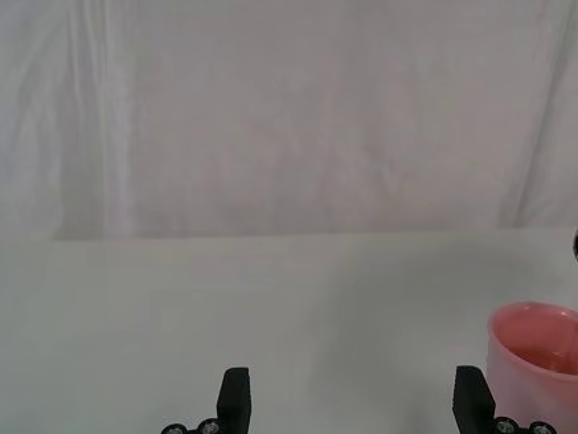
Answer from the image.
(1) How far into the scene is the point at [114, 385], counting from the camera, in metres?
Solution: 0.374 metres.
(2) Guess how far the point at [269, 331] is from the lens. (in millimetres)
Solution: 431 millimetres.
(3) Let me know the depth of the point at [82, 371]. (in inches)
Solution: 15.3 inches.
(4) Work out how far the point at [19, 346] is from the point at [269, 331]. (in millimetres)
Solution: 192 millimetres.
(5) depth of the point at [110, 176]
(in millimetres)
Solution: 613 millimetres.
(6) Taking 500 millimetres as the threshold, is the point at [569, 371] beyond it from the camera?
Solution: Nope.
